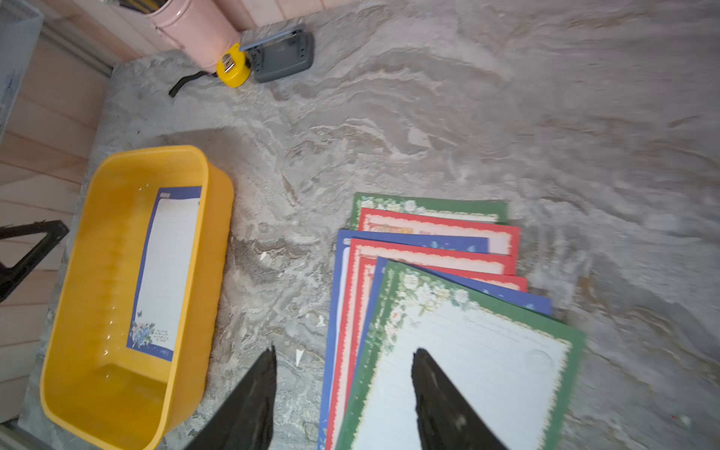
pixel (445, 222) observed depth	28.7 cm
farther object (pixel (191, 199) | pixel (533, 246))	pixel (191, 199)
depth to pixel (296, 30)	38.1 cm
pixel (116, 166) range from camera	39.7 cm
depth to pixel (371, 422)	26.9 cm
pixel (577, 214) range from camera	25.2 cm
